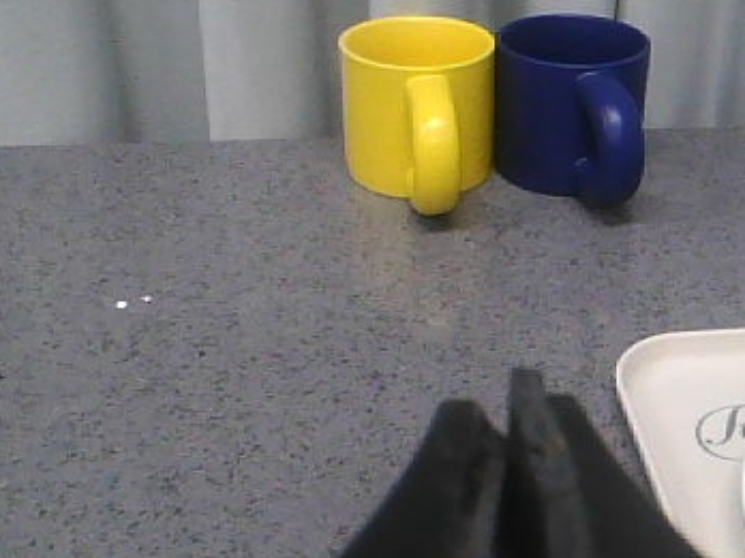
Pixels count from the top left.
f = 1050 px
(1) If the robot picked up the blue mug at (x=570, y=71), would it need to carry it left or right to reach the yellow mug at (x=418, y=71)?
Solution: left
(2) Is the yellow mug at (x=418, y=71) wider than a width of 5 inches?
Solution: No.
